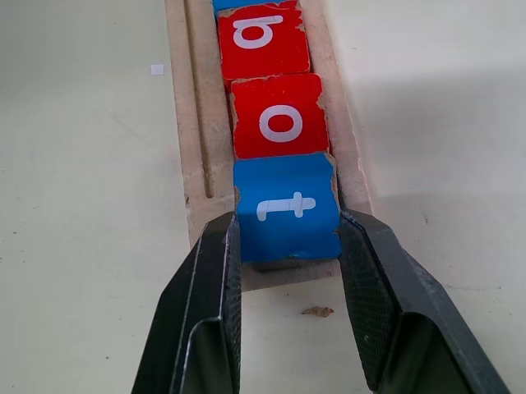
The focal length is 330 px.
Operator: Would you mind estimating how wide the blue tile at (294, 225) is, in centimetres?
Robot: 2.9 centimetres.
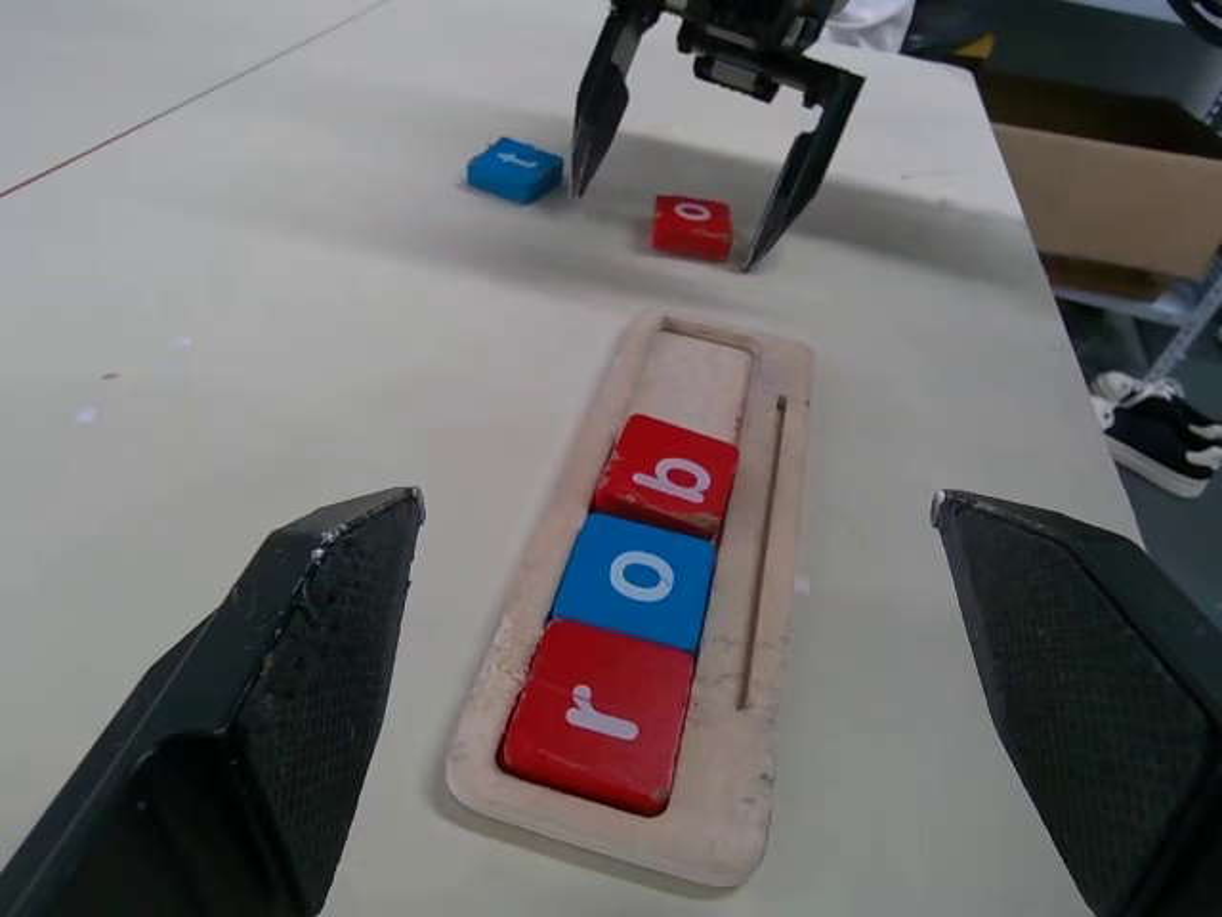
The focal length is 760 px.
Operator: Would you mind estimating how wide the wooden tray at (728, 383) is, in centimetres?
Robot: 6.2 centimetres.
